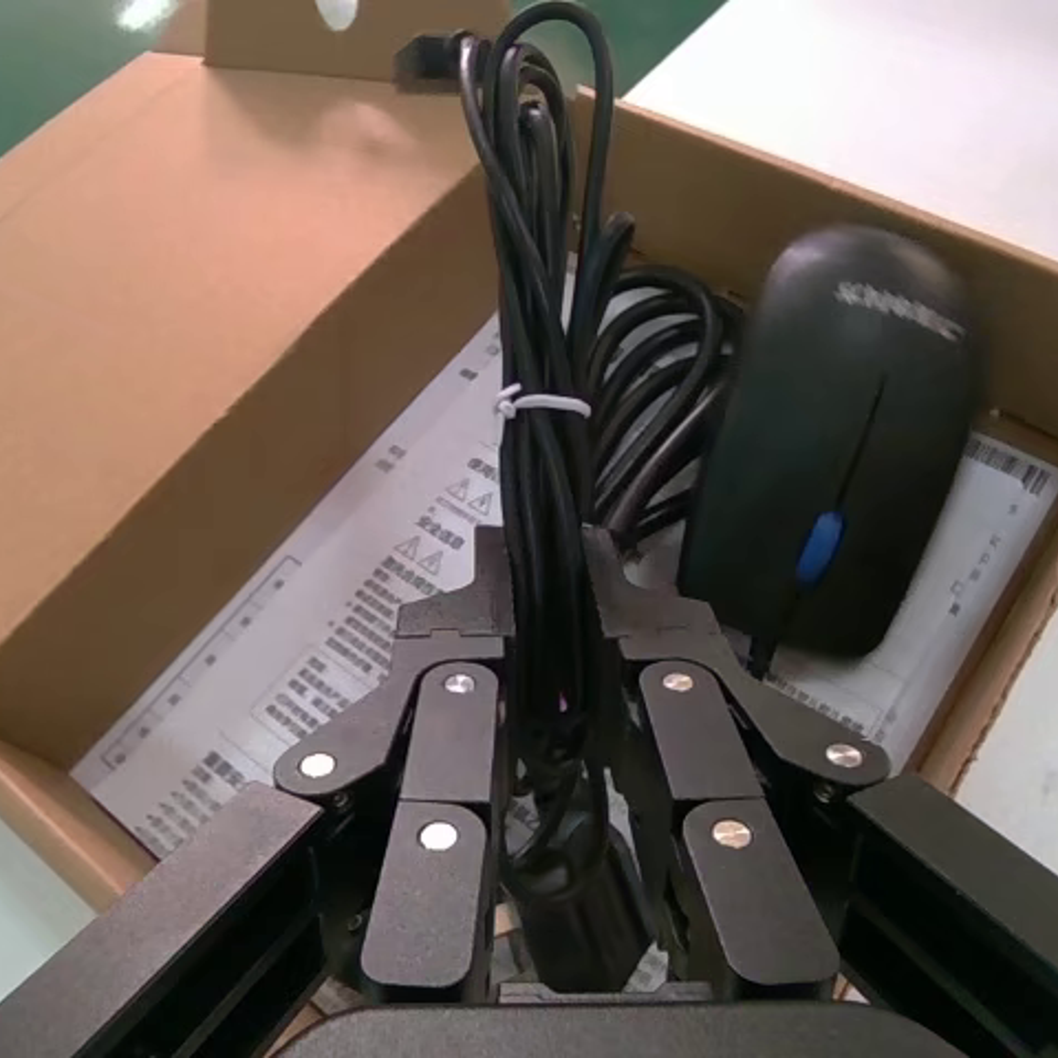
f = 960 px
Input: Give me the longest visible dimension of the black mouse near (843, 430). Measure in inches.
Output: 3.9 in
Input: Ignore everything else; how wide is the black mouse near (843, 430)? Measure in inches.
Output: 2.1 in
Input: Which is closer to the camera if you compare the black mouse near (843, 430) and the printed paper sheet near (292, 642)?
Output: The black mouse
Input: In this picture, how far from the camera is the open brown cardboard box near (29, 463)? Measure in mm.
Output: 259 mm
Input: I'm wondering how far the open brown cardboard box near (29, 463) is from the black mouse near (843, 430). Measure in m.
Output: 0.208 m
